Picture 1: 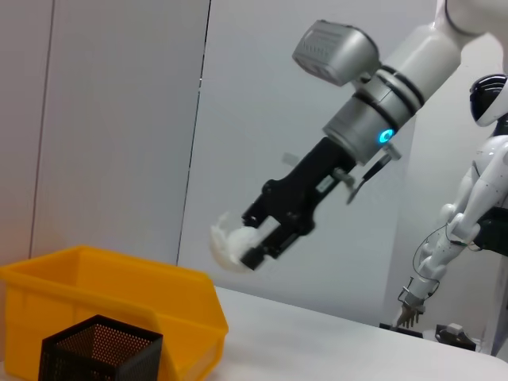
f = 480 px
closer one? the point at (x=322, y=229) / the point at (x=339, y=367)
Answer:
The point at (x=339, y=367).
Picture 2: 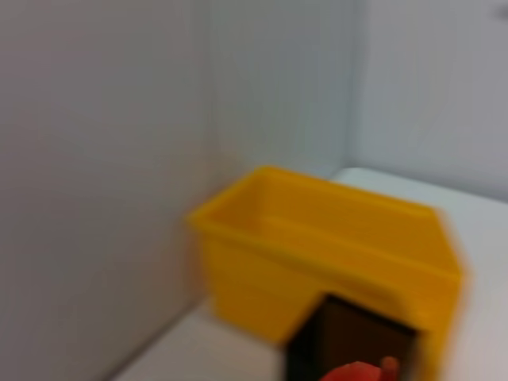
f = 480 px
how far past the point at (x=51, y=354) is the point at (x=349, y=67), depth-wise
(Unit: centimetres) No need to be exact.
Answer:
Roughly 36 centimetres.
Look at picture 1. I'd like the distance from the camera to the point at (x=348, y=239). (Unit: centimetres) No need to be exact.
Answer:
It's roughly 90 centimetres from the lens.
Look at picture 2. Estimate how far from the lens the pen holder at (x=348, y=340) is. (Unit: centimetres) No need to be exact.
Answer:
The camera is 36 centimetres from the pen holder at (x=348, y=340).
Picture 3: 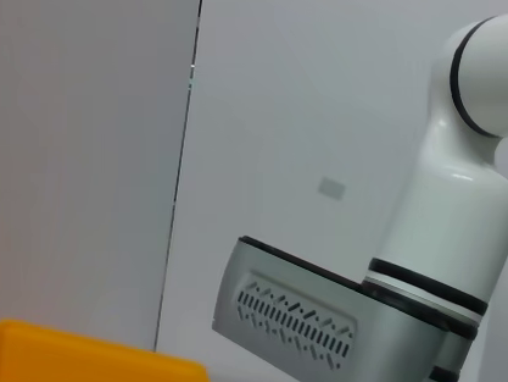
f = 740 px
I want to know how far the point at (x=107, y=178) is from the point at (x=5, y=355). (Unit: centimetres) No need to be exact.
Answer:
~23 centimetres
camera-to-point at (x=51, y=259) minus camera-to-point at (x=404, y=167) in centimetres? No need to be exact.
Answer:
Roughly -18 centimetres.
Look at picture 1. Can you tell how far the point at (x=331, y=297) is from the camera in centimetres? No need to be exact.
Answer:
Estimated at 91 centimetres.
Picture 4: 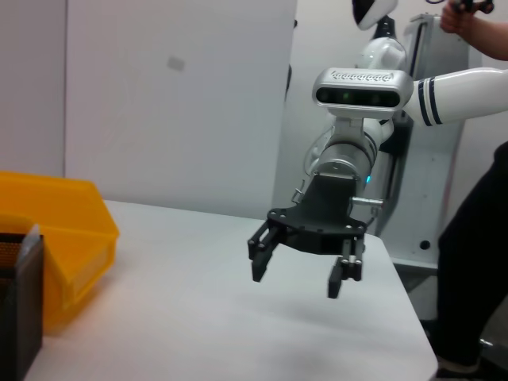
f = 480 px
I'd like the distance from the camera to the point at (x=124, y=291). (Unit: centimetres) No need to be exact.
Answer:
58 centimetres, roughly.
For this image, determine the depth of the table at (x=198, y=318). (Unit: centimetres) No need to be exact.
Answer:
Estimated at 53 centimetres.
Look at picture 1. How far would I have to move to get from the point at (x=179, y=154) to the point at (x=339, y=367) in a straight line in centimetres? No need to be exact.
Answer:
Close to 46 centimetres.
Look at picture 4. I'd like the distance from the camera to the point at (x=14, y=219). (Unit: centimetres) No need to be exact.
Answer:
45 centimetres from the camera.
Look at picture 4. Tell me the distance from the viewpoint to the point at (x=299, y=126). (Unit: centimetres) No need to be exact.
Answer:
It's 248 centimetres away.
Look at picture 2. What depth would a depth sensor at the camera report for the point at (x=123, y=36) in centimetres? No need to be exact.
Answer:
It's about 33 centimetres away.
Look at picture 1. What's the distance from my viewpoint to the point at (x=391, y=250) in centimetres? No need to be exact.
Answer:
88 centimetres, roughly.
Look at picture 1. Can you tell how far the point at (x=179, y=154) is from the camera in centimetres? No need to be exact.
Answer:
I'd estimate 90 centimetres.
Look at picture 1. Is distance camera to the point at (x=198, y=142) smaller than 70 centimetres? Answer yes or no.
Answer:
no
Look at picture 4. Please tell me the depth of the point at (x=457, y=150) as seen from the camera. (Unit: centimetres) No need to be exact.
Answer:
216 centimetres from the camera.
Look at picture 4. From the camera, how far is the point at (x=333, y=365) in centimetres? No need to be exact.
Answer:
Its depth is about 47 centimetres.
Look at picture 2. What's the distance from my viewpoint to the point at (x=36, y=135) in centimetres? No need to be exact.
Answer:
29 centimetres or so.
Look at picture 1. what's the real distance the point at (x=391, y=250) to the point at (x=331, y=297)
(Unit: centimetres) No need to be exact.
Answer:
About 14 centimetres.
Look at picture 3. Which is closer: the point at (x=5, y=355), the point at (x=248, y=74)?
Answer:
It's the point at (x=5, y=355).
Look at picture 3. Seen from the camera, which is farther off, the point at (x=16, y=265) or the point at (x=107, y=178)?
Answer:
It's the point at (x=107, y=178).
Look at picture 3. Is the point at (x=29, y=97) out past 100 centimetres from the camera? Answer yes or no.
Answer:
no
